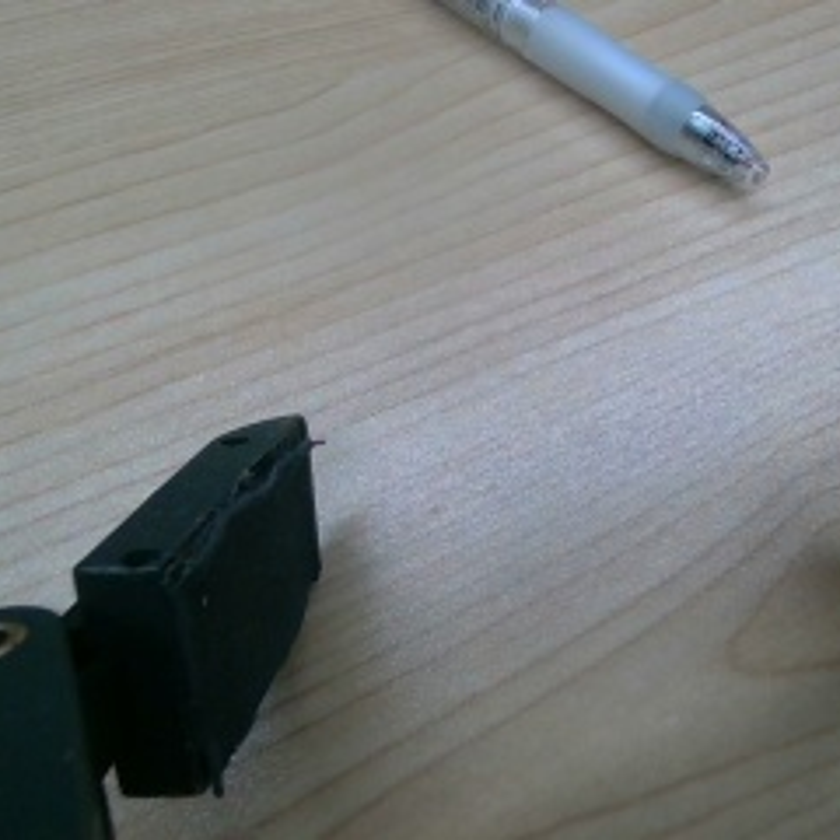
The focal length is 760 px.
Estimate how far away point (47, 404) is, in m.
0.118
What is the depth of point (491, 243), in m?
0.133
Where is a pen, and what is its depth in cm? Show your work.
Location: (687, 120)
Opposite edges: (595, 101), (628, 52)
Size in the image = sqrt((628 - 595)**2 + (101 - 52)**2) = 59 px
Physical size ~ 1.1 cm
Depth = focal length * physical size / size in the image = 760 * 1.1 / 59 = 14.2 cm
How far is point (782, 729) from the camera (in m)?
0.095
